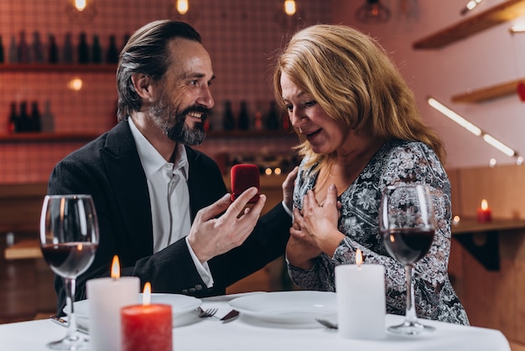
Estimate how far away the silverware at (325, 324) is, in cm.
102.7
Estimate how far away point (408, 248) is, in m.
1.021
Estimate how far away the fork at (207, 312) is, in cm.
116.6
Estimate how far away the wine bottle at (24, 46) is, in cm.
505.5
